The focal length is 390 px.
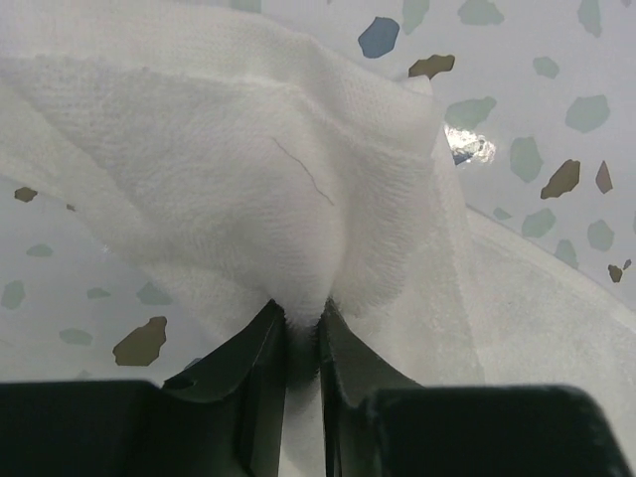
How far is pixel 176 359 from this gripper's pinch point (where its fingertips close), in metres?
0.056

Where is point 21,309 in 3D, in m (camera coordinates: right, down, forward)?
(-0.112, 0.025, 0.141)

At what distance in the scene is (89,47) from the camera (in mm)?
123

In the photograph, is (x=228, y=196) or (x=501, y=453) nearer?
(x=501, y=453)

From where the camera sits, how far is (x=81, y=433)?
0.031 metres

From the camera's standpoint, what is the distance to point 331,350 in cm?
9.2

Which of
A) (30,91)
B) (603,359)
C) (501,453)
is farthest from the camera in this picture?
(603,359)

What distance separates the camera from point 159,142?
0.431ft

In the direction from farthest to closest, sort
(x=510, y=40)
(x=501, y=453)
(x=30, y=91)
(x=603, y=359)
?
(x=603, y=359), (x=510, y=40), (x=30, y=91), (x=501, y=453)

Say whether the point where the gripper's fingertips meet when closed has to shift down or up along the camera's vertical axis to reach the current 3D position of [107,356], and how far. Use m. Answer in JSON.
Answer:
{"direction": "down", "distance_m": 0.020}

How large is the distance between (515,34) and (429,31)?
0.110 feet

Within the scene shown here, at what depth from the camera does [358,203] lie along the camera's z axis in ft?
0.487

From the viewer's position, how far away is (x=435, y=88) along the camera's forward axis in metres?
0.144

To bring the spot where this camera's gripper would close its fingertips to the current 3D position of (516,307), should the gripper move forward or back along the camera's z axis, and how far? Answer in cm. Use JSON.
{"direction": "forward", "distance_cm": 2.2}

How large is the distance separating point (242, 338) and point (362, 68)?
10.1cm

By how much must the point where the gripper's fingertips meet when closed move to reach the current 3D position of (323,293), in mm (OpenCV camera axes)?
(8, -4, 1)

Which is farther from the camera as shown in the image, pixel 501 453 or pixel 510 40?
pixel 510 40

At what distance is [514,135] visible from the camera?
0.152 metres

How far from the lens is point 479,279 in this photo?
0.164 m

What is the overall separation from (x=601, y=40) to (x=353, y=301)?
0.140 meters

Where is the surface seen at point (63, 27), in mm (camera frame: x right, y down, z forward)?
(-83, -68, 121)

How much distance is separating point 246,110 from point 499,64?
96 mm

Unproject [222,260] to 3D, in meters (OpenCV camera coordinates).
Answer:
(-0.038, 0.007, 0.144)

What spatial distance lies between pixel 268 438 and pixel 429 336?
9.6cm

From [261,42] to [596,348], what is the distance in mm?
197

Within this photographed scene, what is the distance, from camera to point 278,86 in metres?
0.135

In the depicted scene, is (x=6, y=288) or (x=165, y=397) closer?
(x=165, y=397)
